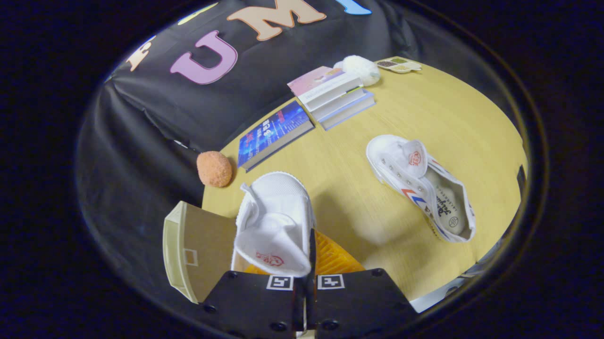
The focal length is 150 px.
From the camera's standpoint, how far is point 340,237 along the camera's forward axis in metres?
0.243

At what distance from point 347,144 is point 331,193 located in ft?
0.431

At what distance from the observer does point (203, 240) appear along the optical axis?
243mm

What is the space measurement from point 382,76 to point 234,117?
720mm

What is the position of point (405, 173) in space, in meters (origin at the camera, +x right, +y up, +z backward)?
(0.139, 0.004, -0.184)

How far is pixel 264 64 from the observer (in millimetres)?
501

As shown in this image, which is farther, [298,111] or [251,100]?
[251,100]

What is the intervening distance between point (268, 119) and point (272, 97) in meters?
0.271

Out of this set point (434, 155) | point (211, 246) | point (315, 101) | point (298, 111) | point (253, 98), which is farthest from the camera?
point (253, 98)

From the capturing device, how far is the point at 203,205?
0.549 meters

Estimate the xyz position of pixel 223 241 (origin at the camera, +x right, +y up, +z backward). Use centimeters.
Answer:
(-18.9, -17.5, -28.9)

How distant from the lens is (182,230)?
8.20 inches

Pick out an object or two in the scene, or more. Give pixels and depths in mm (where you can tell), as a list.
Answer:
- table (354,155): 310 mm
- box (189,247): 201 mm
- held shoe (273,226)

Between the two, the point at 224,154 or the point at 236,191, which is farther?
the point at 224,154

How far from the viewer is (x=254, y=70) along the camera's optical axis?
51.8cm

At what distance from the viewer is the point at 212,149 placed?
781 mm

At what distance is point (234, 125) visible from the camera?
737 mm

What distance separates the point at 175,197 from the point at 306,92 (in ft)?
2.609
